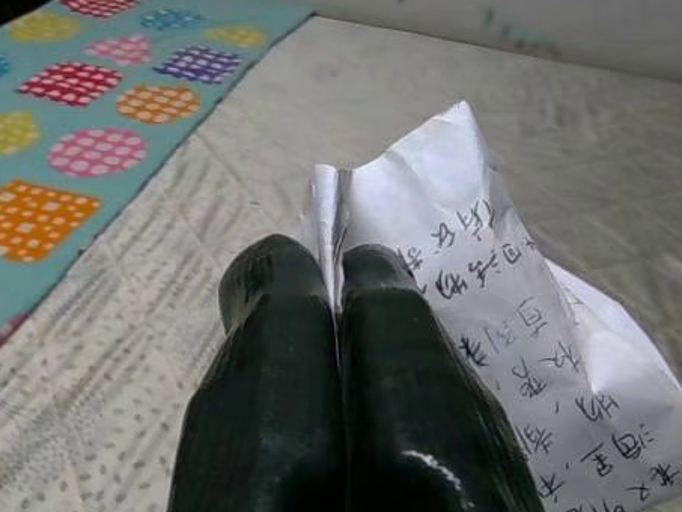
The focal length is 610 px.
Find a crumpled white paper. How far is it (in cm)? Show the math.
Pixel: (500, 323)
Endpoints: (367, 164), (642, 507)
Size in pixels = √((642 - 367)² + (507 - 164)²) = 440 px
Real size ≈ 7.5 cm
Depth = focal length × real size / size in pixels = 610 × 7.5 / 440 = 10.4 cm
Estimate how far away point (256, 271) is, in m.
0.09
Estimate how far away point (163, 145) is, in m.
0.83
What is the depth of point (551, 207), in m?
0.78
